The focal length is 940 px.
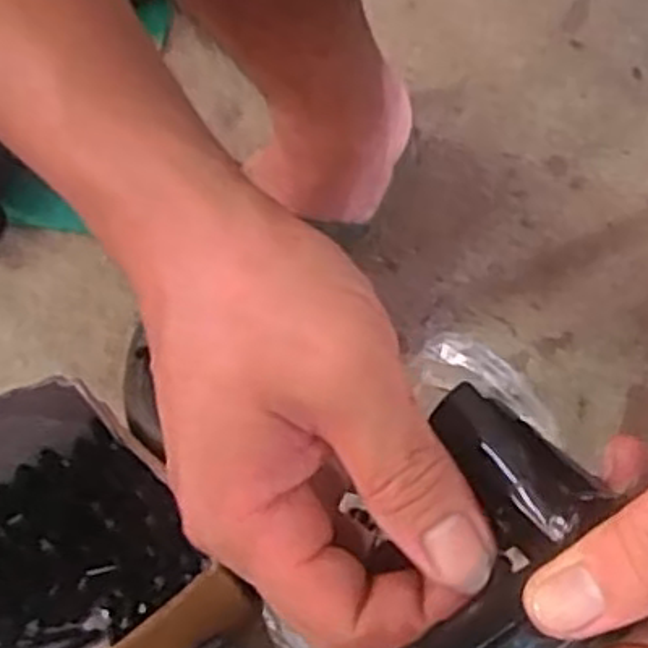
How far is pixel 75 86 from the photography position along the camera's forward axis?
280mm

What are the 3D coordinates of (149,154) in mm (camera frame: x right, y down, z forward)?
(-44, -43, 267)

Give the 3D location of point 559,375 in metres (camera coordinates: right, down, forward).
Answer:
(0.145, 0.031, 0.566)

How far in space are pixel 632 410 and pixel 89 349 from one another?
1.091 feet

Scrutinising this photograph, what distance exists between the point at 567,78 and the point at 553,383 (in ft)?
0.775

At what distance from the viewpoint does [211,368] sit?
0.243 metres

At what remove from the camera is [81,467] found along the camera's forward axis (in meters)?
0.540

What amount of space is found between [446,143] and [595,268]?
0.138m

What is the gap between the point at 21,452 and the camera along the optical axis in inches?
21.15

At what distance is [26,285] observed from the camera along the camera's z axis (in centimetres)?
64.2

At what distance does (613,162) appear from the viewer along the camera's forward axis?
0.632 m

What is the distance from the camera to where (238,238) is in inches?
9.90

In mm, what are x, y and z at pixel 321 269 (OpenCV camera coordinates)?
(0, -13, 245)

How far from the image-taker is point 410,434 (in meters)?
0.238

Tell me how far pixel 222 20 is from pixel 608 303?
0.280 metres

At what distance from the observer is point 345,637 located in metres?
0.248
